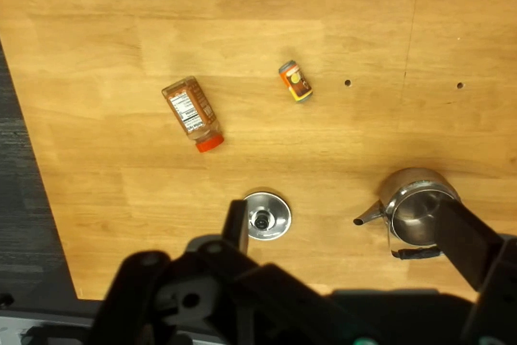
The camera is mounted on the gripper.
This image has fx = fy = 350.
Prompt: Estimate the true distance between the lid at pixel (274,221) and the kettle at pixel (408,180).
[A] 39.4 cm
[B] 22.7 cm
Response: B

Prompt: Estimate the true distance between the spice bottle at pixel (191,111) and the small can at pixel (295,81).
[A] 101.3 cm
[B] 29.0 cm
[C] 54.2 cm
[D] 15.5 cm
Response: D

Prompt: Need the spice bottle at pixel (191,111)'s length.
[A] 22.6 cm
[B] 47.4 cm
[C] 99.5 cm
[D] 10.8 cm
Response: D

Prompt: Please work out how wide the spice bottle at pixel (191,111) is.
[A] 2.7 cm
[B] 5.2 cm
[C] 9.9 cm
Response: B

Prompt: Depth-wise, the lid at pixel (274,221) or the kettle at pixel (408,180): which comes first?
[A] the kettle
[B] the lid
Response: A

Prompt: Compute the depth of the small can at pixel (295,81) in camera coordinates.
[A] 99.3 cm
[B] 49.3 cm
Response: B

